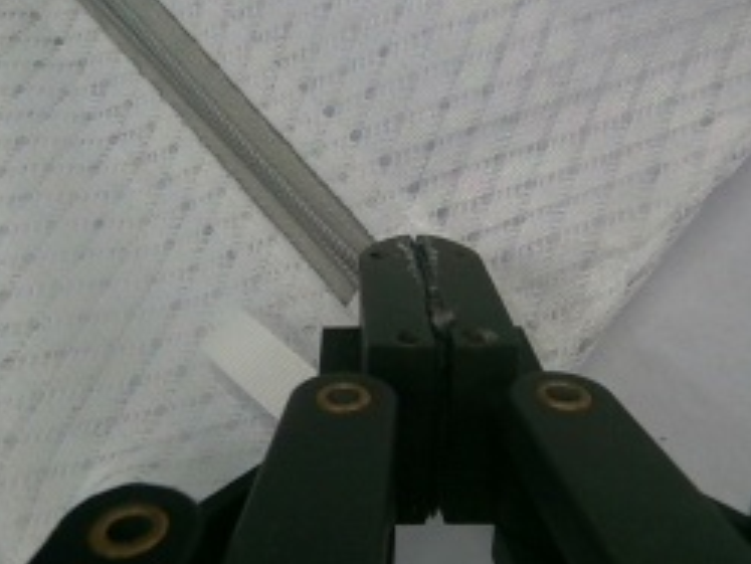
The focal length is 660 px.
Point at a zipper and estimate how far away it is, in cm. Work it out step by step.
Location: (191, 88)
Endpoints: (173, 106), (218, 65)
Size in pixels = sqrt((218 - 173)^2 + (106 - 65)^2) = 61 px
Physical size: about 1.2 cm
Distance = focal length * physical size / size in pixels = 660 * 1.2 / 61 = 13.0 cm
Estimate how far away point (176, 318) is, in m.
0.103
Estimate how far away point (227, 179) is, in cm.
11.3
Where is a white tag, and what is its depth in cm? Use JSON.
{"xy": [251, 357], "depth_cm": 9.6}
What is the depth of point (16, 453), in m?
0.096
